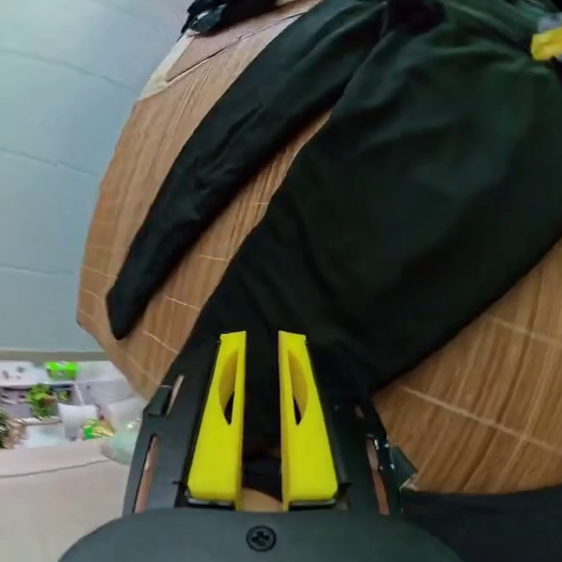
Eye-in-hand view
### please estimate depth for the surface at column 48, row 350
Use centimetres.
The depth is 108.0 cm.

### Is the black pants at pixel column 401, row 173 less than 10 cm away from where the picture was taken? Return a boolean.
False

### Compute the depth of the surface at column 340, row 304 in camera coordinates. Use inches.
It's roughly 9.2 in from the lens.

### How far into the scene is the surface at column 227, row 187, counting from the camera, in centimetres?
That's 36.7 cm.

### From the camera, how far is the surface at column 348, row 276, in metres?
Somewhere near 0.233 m.

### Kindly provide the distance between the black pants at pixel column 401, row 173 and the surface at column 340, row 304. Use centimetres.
About 13.8 cm apart.

